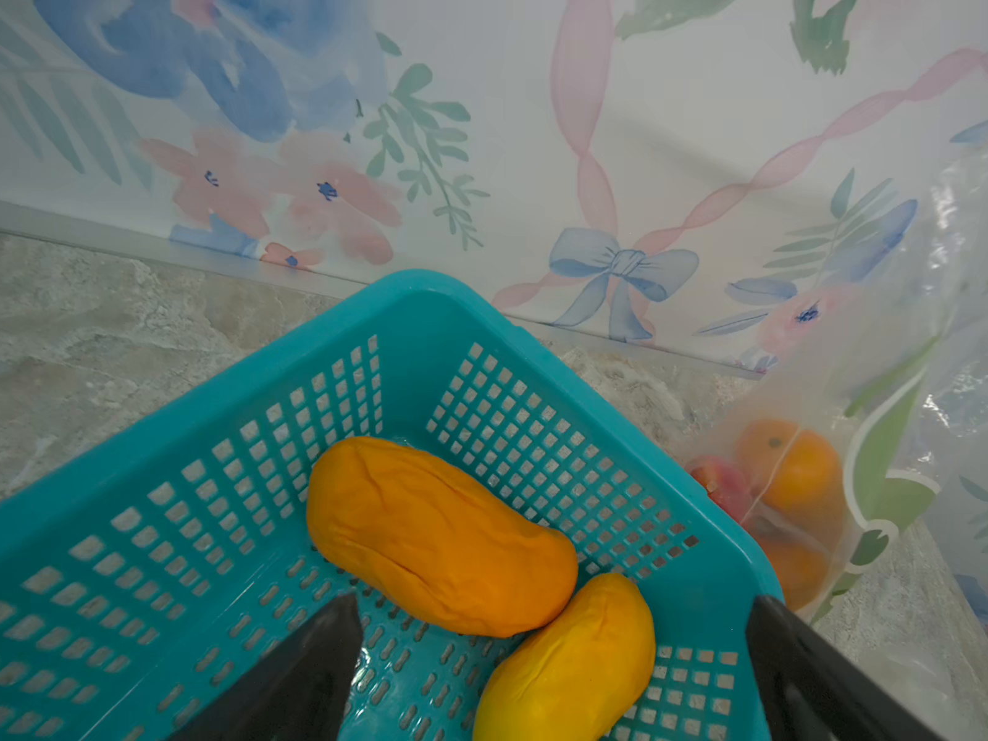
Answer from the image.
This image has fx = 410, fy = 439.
Prompt: Between the plump orange mango at (x=480, y=572) and the basket at (x=151, y=569), which is further from where the shot was taken?
Response: The plump orange mango.

Prompt: real length of the plump orange mango at (x=480, y=572)?
Response: 5.7 in.

